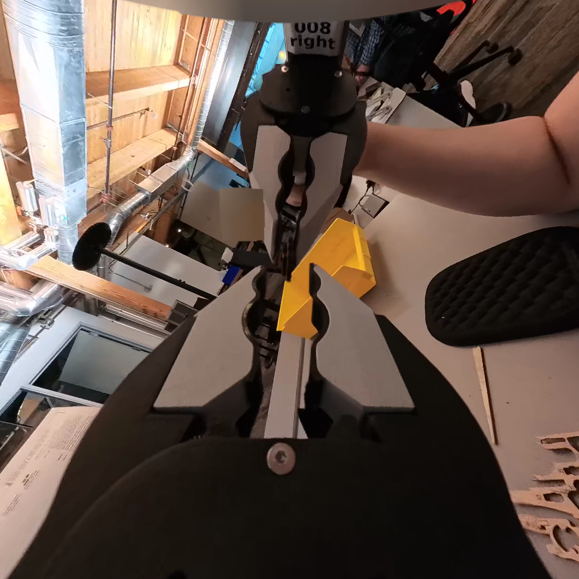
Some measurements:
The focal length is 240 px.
What's the camera's distance to point column 51, row 273? Roughly 2.58 m.
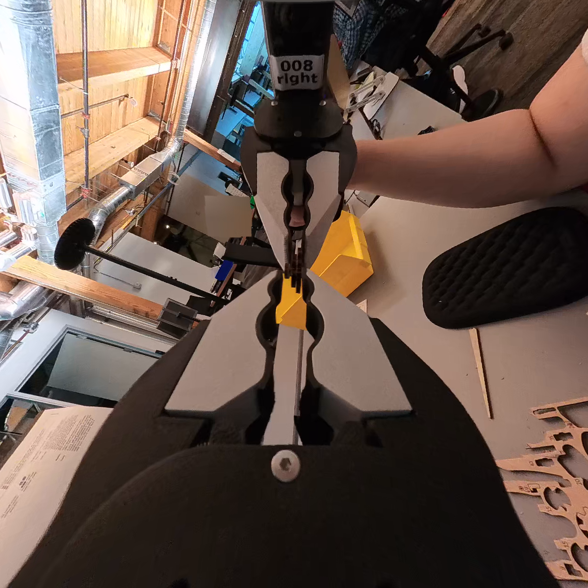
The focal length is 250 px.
What's the camera's distance to point column 583, row 217? Roughly 0.25 m.
